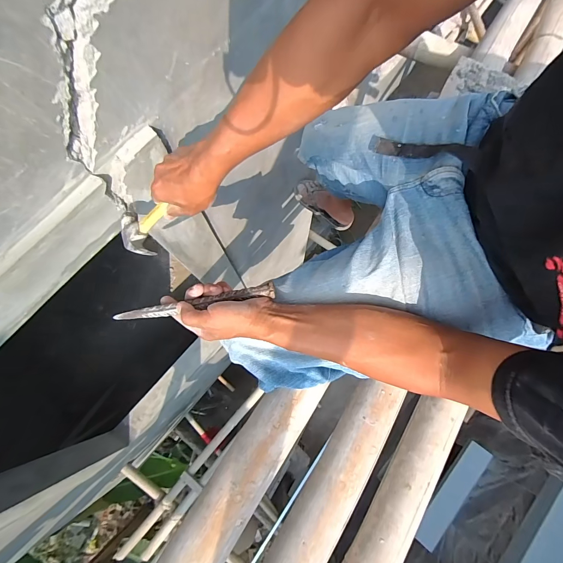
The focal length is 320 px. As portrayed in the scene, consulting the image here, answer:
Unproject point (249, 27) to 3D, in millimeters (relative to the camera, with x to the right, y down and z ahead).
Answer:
(-50, -395, 501)

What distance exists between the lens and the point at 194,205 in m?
0.416

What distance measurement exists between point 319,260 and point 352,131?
0.270m

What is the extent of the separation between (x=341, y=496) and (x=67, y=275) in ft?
1.768

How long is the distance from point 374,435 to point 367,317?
7.46 inches

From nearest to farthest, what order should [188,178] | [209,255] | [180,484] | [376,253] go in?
[188,178] → [376,253] → [209,255] → [180,484]

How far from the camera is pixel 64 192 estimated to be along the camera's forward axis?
1.460ft

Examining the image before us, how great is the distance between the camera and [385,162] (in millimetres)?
519

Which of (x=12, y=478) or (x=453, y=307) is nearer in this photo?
(x=453, y=307)

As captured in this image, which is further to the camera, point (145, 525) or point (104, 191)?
point (145, 525)

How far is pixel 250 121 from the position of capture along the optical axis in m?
0.326

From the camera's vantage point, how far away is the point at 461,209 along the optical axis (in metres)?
0.409

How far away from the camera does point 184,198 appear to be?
0.407 meters

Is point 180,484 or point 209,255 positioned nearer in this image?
point 209,255

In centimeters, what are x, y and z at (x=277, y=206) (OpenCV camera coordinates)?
(-1.5, -27.4, 117.4)

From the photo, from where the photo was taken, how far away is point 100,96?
40.2 cm

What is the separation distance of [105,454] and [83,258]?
4.770 ft

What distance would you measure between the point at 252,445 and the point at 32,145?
1.514ft

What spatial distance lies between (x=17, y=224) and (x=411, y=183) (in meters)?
0.547

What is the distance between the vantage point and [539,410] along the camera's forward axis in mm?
250

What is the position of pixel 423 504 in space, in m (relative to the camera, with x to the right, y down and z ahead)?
(0.194, 0.305, 0.440)

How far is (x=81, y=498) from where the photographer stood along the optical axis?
70.53 inches

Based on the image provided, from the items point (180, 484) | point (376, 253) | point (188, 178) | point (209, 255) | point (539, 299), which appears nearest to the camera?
point (539, 299)
